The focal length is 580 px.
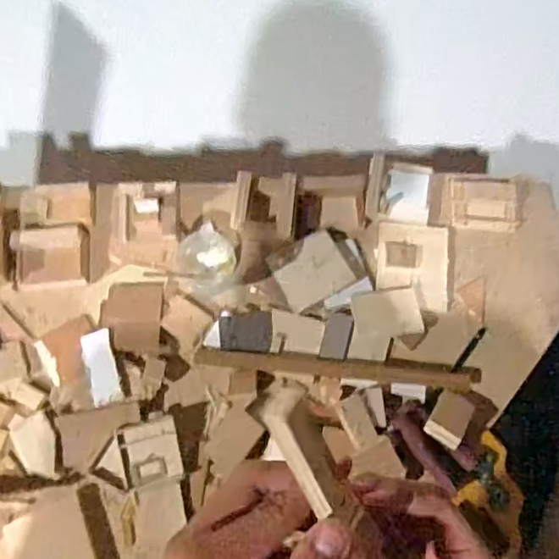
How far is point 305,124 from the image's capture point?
1206 mm

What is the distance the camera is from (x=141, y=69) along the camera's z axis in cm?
118.0

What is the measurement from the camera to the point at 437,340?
2.321 feet

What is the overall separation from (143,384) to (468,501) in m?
0.378

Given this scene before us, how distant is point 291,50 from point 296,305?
64.8 cm

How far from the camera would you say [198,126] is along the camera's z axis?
1227 mm

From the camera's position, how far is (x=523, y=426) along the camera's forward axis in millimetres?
665

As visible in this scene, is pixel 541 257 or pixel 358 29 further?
pixel 358 29

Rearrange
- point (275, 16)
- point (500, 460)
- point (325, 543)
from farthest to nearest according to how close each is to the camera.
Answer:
1. point (275, 16)
2. point (500, 460)
3. point (325, 543)

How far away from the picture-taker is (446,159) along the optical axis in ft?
3.893

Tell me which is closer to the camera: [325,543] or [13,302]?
[325,543]

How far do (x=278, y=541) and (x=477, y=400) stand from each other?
0.462m

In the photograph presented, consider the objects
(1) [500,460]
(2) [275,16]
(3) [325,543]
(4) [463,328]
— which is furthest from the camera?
(2) [275,16]

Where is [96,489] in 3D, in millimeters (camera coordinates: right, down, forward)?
(-195, 223, 616)

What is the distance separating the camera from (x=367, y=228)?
749 millimetres

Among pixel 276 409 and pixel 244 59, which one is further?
pixel 244 59

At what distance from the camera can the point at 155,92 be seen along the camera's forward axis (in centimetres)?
120.1

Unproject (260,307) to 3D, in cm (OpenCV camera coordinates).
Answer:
(-2.3, 3.5, 70.7)

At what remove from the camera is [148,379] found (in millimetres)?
664

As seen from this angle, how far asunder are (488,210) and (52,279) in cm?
56.7

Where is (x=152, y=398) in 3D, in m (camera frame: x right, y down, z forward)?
(-0.144, 0.135, 0.659)

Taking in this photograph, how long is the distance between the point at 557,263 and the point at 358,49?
2.044 feet

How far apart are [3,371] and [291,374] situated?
33.2 centimetres
